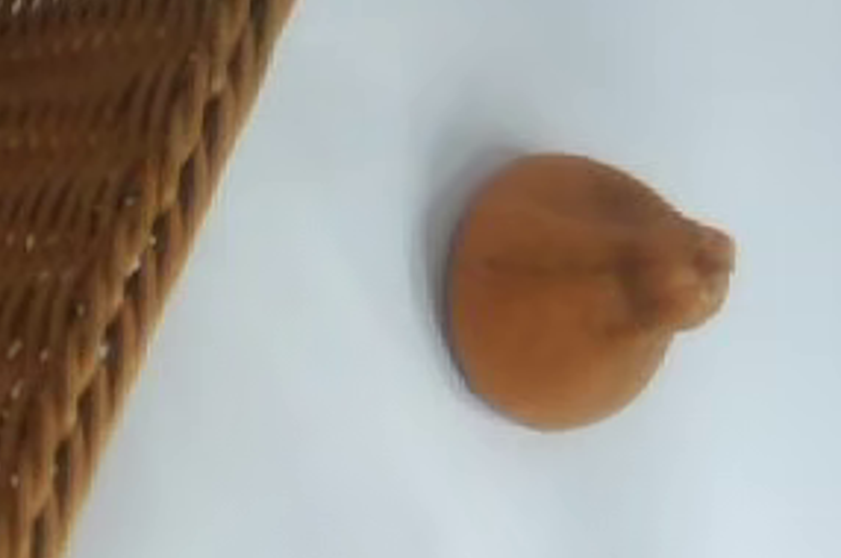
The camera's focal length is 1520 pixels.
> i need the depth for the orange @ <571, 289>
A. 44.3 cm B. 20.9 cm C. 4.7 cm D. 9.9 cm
A
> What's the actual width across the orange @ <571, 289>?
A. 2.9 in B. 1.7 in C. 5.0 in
A
